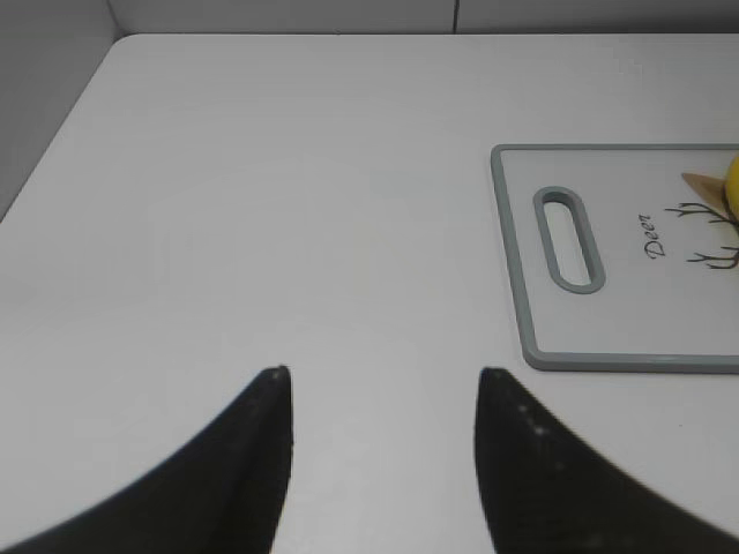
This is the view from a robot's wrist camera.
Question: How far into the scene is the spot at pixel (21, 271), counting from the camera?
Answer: The distance between the lens and the spot at pixel (21, 271) is 17.6 in.

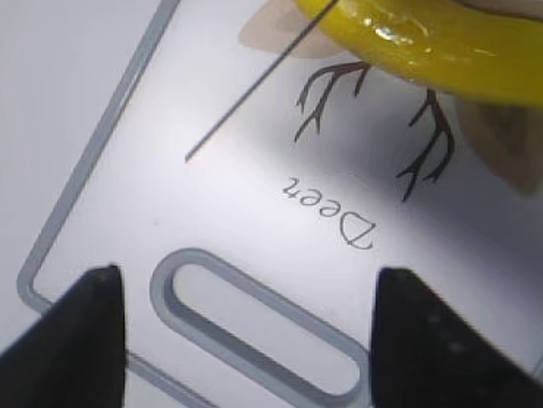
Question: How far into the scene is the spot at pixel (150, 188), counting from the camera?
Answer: The distance between the lens and the spot at pixel (150, 188) is 13.0 in.

